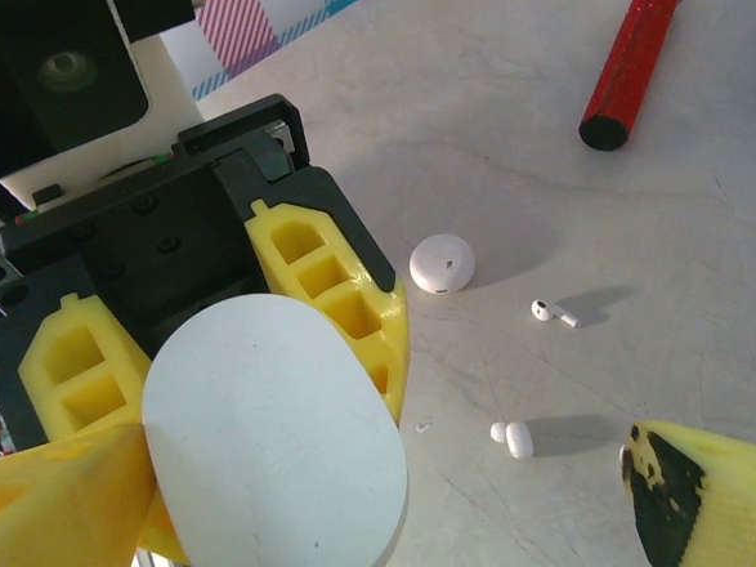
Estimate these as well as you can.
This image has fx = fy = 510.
Along the line the hand is pointing, how far ahead of the fingertips does the white earbud at (545, 312) lie?
Options: 149 mm | 223 mm | 333 mm | 99 mm
Answer: 223 mm
Should the end effector go left or right so it's aligned with the white earbud at (545, 312)?
Options: right | left
Answer: right
